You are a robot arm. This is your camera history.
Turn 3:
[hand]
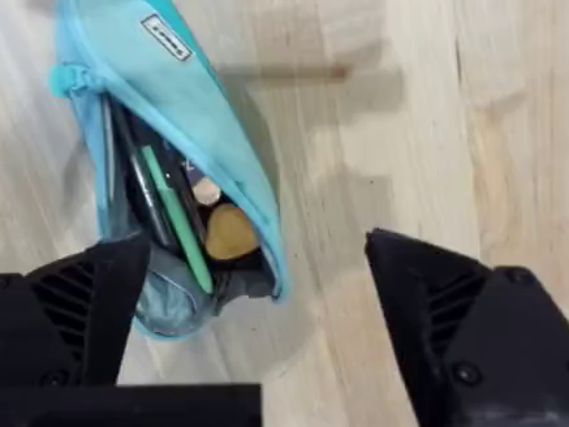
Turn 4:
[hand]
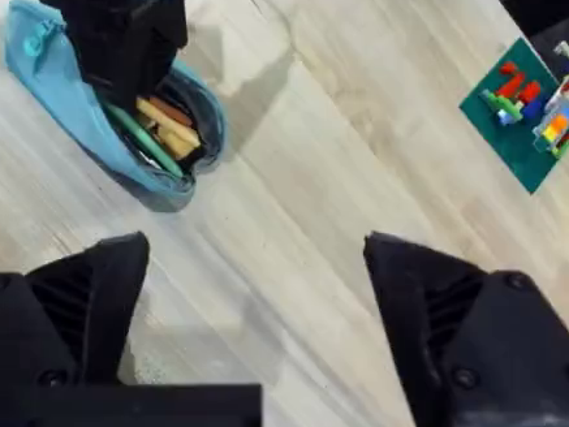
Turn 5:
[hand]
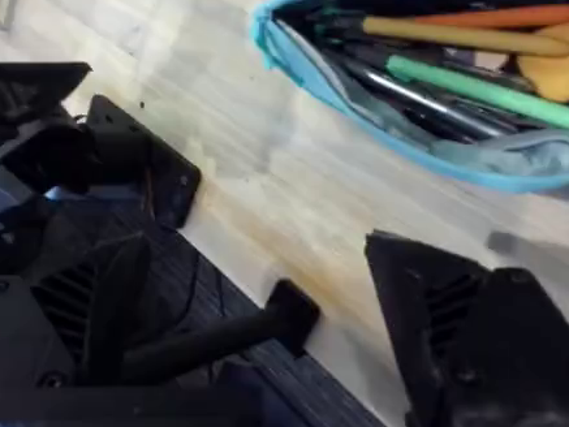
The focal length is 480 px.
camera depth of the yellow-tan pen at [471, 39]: 27 centimetres.
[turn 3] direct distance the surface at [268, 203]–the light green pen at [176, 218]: 7 centimetres.
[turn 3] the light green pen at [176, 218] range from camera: 31 centimetres.
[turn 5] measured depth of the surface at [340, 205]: 37 centimetres.
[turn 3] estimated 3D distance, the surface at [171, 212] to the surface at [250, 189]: 7 centimetres.
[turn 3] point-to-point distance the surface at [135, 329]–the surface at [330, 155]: 21 centimetres.
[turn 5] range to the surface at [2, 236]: 249 centimetres.
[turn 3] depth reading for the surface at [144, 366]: 40 centimetres.
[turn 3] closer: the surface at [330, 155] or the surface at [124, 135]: The surface at [124, 135].
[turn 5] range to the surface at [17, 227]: 249 centimetres.
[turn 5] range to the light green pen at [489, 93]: 26 centimetres.
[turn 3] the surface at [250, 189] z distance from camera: 26 centimetres.
